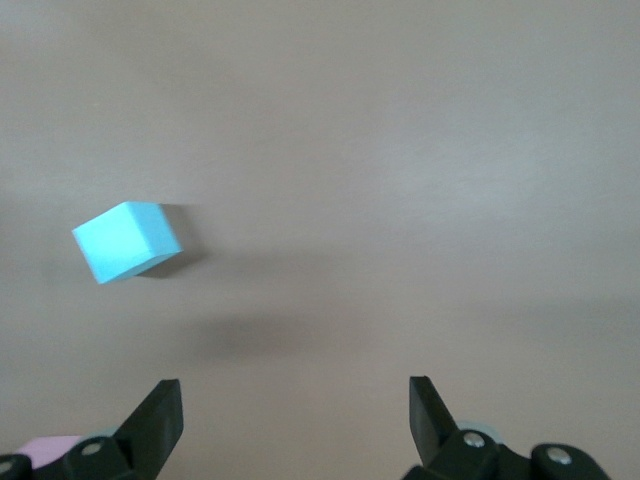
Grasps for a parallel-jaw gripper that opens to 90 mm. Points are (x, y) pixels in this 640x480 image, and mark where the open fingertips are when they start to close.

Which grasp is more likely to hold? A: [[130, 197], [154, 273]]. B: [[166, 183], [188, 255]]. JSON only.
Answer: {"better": "A", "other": "misses"}

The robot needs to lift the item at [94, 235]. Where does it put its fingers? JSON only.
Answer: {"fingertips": [[119, 199], [149, 279]]}

